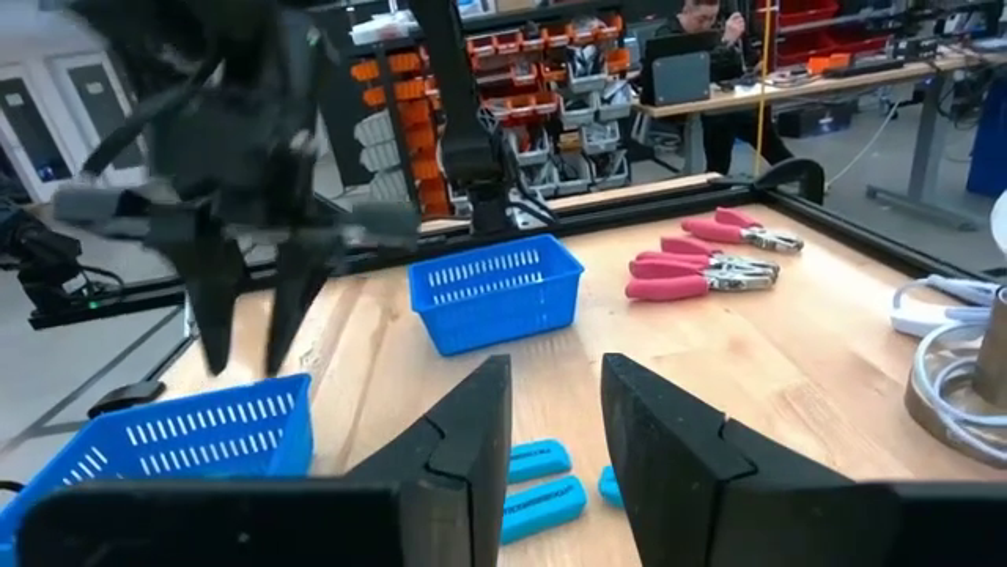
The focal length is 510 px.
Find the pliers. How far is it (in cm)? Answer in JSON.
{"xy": [732, 227], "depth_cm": 57.9}
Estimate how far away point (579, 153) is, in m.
2.211
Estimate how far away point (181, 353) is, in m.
0.548
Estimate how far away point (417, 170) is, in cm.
268.5
